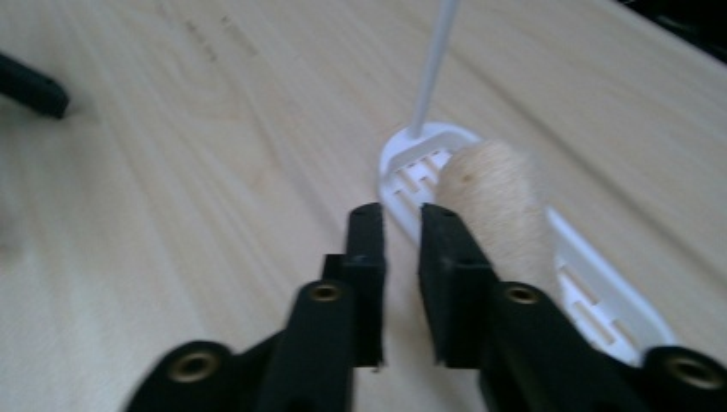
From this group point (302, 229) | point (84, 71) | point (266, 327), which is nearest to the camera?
point (266, 327)

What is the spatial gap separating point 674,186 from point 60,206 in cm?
34.2

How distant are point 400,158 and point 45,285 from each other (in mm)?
177

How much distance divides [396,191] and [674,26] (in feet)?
1.037

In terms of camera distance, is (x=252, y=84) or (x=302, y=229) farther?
(x=252, y=84)

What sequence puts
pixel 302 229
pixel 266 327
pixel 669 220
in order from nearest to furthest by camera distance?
pixel 266 327
pixel 302 229
pixel 669 220

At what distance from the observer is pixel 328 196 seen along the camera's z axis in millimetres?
199

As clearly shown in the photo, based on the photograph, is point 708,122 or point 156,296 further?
point 708,122

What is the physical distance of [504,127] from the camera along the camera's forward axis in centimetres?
23.7

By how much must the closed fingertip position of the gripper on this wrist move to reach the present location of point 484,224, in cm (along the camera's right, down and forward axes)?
(3.5, -0.2, 2.2)

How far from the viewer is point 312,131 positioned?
22.2cm

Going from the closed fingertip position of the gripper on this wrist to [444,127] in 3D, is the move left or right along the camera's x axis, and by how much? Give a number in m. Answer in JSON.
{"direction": "right", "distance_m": 0.038}

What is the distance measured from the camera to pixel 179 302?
6.44 inches

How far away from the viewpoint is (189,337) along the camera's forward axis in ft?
0.514

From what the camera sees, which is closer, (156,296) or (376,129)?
(156,296)

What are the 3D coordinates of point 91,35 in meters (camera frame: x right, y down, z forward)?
(-0.187, -0.119, 0.255)

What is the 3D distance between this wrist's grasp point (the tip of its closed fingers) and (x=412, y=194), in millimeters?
93

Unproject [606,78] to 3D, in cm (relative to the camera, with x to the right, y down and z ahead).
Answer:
(18.0, -9.5, 27.2)

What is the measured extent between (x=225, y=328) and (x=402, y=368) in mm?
77

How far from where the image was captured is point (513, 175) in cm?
14.7

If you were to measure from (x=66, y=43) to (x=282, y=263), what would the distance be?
0.224m

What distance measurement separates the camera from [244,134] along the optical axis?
217 millimetres

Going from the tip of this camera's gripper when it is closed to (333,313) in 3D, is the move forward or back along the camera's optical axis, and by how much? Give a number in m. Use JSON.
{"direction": "back", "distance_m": 0.046}

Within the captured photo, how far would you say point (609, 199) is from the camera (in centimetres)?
21.3

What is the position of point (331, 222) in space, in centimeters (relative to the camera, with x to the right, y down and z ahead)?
(-1.5, 0.8, 19.1)

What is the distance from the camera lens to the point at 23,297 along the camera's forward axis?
0.161 metres

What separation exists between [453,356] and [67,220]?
0.195m
